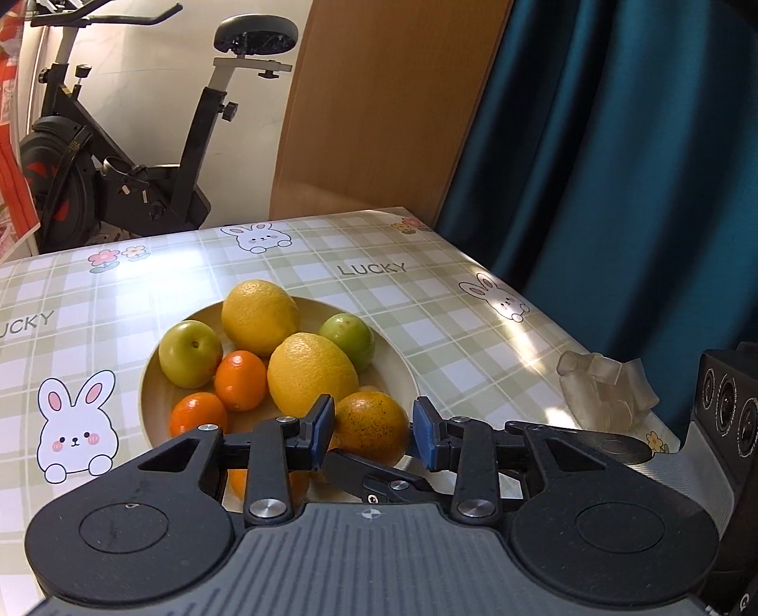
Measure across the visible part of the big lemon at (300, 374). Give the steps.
True size ≈ 5.2 cm
Edge pixels: (269, 388), (345, 354)
Size in the image = √((345 − 269)² + (388 − 354)²) = 83 px
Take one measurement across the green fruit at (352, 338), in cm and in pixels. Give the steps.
True size ≈ 4.2 cm
Edge pixels: (331, 317), (372, 358)
Size in the image = √((372 − 331)² + (358 − 317)²) = 58 px
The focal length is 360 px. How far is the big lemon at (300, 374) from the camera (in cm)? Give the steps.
Depth = focal length × true size ÷ size in the image = 360 × 5.2 ÷ 83 = 22.6 cm
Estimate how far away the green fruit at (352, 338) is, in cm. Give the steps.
Depth = focal length × true size ÷ size in the image = 360 × 4.2 ÷ 58 = 26.1 cm
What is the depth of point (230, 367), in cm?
21.1
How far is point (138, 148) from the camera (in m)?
0.966
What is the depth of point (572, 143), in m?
0.424
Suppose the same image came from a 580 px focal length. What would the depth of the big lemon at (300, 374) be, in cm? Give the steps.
Depth = focal length × true size ÷ size in the image = 580 × 5.2 ÷ 83 = 36.3 cm
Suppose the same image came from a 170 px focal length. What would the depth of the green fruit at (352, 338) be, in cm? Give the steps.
Depth = focal length × true size ÷ size in the image = 170 × 4.2 ÷ 58 = 12.3 cm
